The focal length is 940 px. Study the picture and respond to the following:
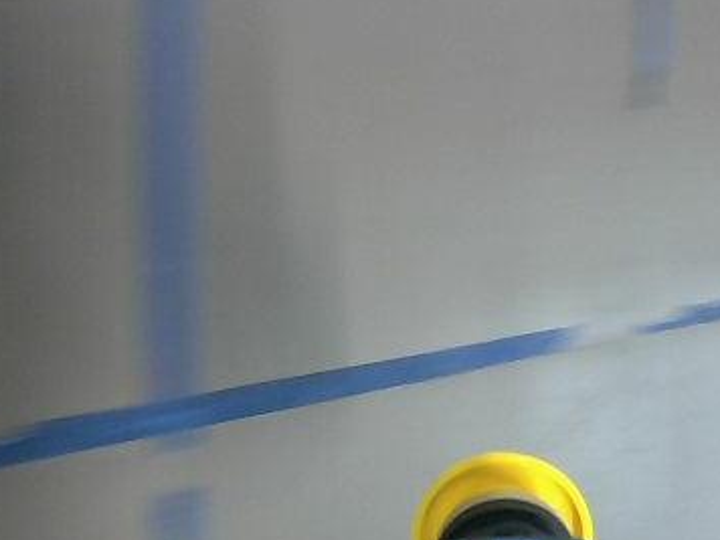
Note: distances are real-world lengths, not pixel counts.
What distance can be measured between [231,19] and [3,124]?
0.087m

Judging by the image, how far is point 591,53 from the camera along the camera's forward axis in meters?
0.410

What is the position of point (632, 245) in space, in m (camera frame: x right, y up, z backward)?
(0.126, 0.011, -0.428)

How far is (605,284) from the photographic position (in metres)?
0.421

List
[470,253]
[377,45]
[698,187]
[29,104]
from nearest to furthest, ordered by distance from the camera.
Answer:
[29,104] → [377,45] → [470,253] → [698,187]

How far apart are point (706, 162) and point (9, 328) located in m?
0.332

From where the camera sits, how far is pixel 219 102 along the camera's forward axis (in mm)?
325

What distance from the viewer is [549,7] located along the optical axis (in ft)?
1.300

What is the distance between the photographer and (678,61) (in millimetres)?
439

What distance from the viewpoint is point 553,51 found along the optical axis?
39.9 centimetres

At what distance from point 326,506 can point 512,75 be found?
0.623ft

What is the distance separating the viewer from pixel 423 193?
0.370 meters

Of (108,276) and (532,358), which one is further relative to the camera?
(532,358)

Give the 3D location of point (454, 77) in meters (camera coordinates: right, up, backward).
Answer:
(0.038, 0.077, -0.376)

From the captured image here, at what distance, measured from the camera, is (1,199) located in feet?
0.910

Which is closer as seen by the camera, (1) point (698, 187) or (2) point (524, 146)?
(2) point (524, 146)

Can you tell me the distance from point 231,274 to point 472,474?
15.1cm

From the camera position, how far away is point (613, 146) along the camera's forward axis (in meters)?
0.419

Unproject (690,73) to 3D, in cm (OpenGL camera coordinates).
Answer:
(15.9, 9.5, -44.4)

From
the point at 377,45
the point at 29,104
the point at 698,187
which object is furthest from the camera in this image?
the point at 698,187

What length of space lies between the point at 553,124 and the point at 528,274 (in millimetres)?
65

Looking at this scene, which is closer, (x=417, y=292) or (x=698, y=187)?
(x=417, y=292)

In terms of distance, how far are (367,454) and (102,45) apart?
0.566ft
